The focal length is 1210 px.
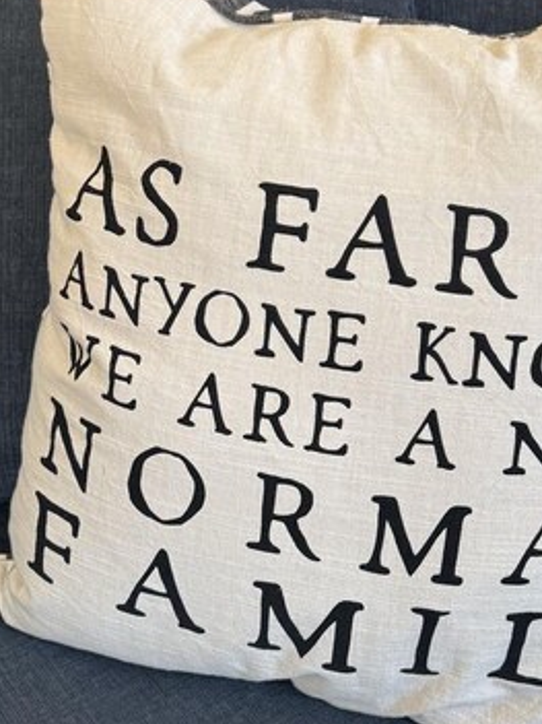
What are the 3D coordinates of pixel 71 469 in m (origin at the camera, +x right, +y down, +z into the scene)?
(-0.12, 0.06, 0.79)

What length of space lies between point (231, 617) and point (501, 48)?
376 mm

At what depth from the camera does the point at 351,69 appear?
0.69m

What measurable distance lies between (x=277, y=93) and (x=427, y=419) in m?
0.20

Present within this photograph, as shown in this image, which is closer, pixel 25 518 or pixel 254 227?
pixel 254 227

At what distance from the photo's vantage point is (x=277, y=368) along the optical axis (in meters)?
0.70

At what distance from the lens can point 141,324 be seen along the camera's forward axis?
0.74 meters

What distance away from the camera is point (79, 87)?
0.74 meters

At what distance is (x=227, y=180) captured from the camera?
69 cm

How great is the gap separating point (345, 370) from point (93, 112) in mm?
221

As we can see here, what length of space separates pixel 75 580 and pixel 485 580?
261 millimetres

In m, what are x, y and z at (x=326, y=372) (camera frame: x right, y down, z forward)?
(0.03, 0.00, 0.70)

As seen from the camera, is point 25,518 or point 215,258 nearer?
point 215,258

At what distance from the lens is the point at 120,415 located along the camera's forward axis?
0.75 metres

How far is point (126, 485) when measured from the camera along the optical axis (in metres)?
0.76

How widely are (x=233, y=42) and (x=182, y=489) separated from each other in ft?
0.88

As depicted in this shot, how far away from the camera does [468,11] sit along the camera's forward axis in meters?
0.96

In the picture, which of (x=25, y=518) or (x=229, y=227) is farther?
(x=25, y=518)

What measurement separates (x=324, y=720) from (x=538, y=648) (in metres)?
0.16

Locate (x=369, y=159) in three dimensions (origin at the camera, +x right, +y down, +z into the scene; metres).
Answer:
(0.05, -0.11, 0.66)

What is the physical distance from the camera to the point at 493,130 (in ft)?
2.13
